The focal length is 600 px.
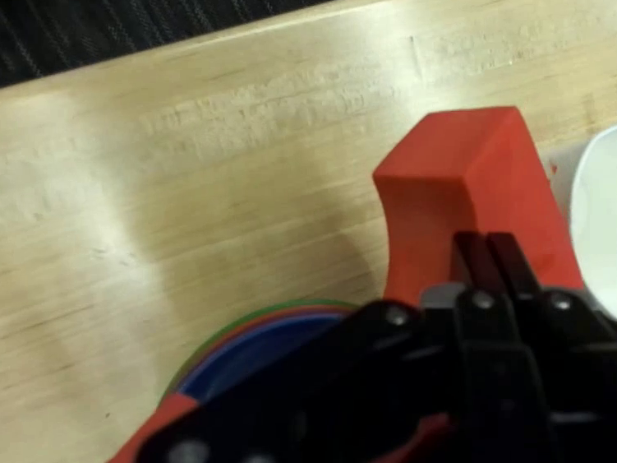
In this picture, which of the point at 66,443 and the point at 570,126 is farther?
the point at 570,126

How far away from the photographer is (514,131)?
16.9cm

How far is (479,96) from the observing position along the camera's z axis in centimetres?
28.4

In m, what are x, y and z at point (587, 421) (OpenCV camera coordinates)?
(0.044, 0.030, 0.092)

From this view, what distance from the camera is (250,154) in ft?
0.89

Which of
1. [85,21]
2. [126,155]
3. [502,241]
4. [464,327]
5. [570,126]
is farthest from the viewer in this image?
[85,21]

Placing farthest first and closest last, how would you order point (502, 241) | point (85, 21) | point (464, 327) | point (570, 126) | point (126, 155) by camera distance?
point (85, 21)
point (570, 126)
point (126, 155)
point (502, 241)
point (464, 327)

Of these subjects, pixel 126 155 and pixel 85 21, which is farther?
pixel 85 21

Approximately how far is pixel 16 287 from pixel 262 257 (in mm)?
98

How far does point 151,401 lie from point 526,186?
18.7 cm

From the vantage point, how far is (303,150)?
0.27 meters

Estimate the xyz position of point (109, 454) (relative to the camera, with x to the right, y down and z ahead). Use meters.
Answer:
(-0.083, 0.094, 0.272)

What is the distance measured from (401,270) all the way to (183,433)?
105 mm

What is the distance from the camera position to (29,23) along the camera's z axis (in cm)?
90.9

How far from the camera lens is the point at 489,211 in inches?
6.46

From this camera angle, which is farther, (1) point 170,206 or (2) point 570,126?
(2) point 570,126

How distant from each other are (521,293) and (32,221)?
20.4 cm

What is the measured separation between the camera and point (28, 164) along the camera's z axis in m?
0.26

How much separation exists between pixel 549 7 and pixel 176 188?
200 millimetres

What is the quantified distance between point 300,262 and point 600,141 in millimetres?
138

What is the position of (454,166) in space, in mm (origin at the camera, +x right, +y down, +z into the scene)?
(41, -18, 165)

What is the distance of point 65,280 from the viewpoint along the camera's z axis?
0.862 ft

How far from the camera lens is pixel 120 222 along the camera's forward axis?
0.26m
